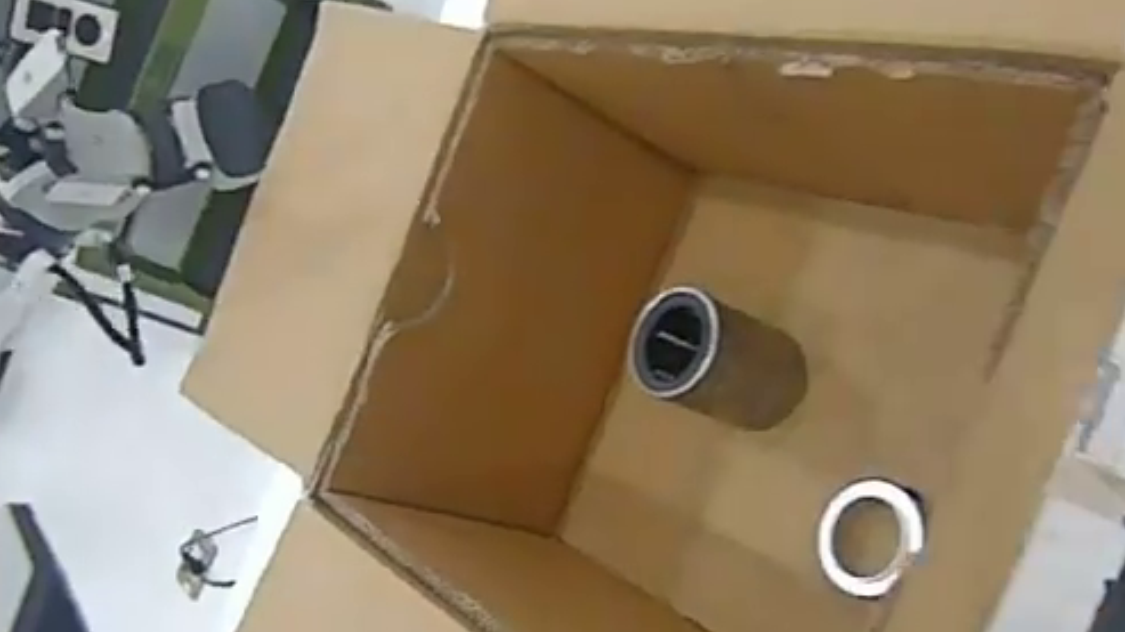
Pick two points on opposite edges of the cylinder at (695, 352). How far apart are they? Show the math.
Physical size ≈ 8.6 cm
Edges: (635, 322), (796, 403)
Size in the image = sqrt((796 - 635)^2 + (403 - 322)^2) = 180 px
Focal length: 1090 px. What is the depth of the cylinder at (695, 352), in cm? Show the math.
Distance = focal length * physical size / size in the image = 1090 * 8.6 / 180 = 52.1 cm
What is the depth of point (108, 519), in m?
2.580
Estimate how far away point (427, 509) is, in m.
0.558
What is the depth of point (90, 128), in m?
0.561
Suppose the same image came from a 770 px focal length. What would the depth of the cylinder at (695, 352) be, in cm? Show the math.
Distance = focal length * physical size / size in the image = 770 * 8.6 / 180 = 36.8 cm
